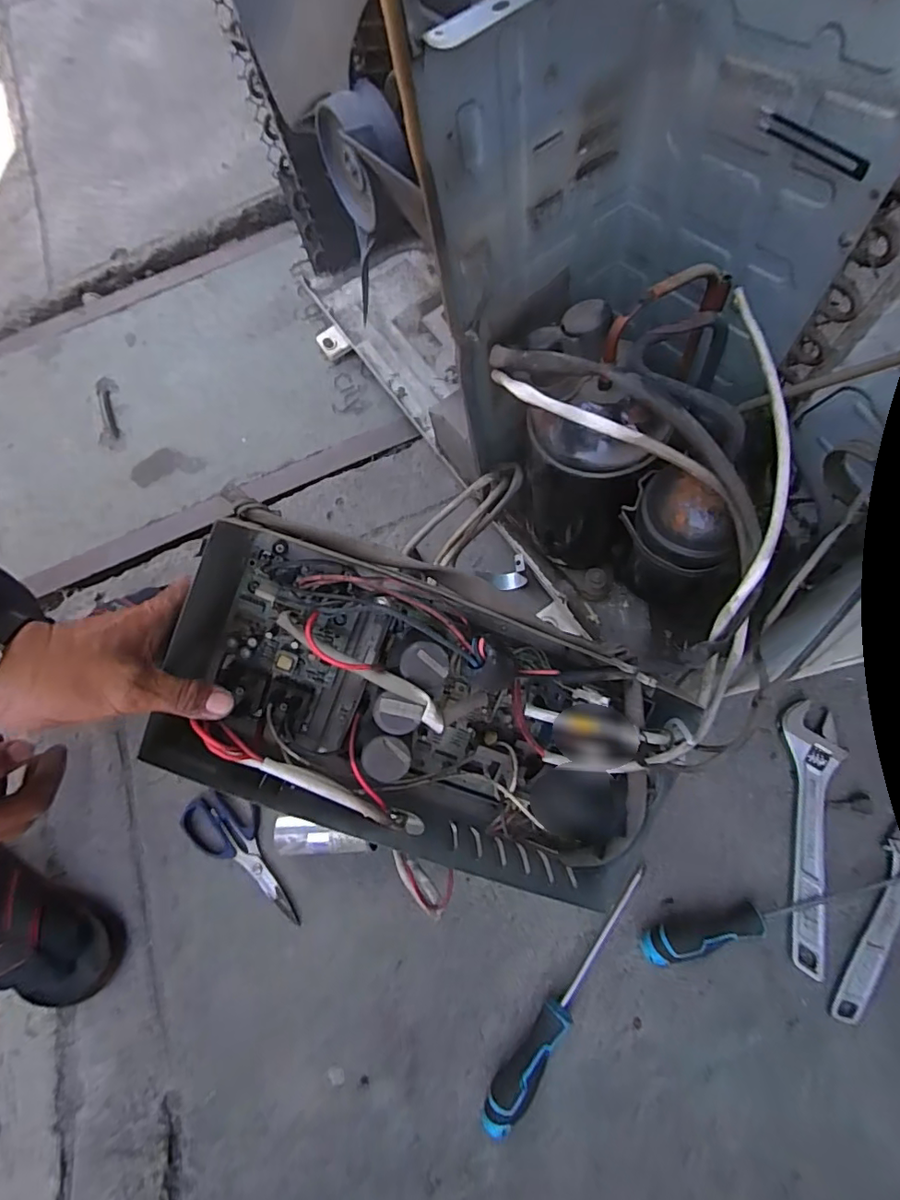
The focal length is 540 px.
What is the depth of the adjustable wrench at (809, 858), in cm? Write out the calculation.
Opposite edges: (810, 702), (821, 981)
Real size across the view ≈ 27.3 cm
Apparent size = √((821 − 810)² + (981 − 702)²) = 279 px
Distance from the camera = focal length × real size ÷ apparent size = 540 × 27.3 ÷ 279 = 52.8 cm
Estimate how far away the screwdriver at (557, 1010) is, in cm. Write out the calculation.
Opposite edges: (638, 868), (503, 1137)
Real size across the view ≈ 27.5 cm
Apparent size = √((638 − 503)² + (1137 − 868)²) = 301 px
Distance from the camera = focal length × real size ÷ apparent size = 540 × 27.5 ÷ 301 = 49.3 cm
